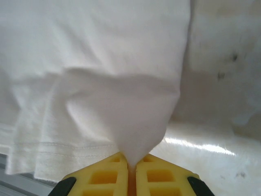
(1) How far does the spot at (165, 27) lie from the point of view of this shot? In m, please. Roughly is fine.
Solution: Around 0.14m.
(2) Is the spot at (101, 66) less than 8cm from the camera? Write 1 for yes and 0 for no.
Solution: 0
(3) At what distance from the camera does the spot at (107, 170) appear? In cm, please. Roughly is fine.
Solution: I'd say 7cm.
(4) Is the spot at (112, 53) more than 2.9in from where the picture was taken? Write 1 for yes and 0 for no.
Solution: 1
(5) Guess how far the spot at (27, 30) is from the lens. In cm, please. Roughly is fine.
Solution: Close to 19cm.
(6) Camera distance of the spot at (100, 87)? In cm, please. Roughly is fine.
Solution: About 16cm.
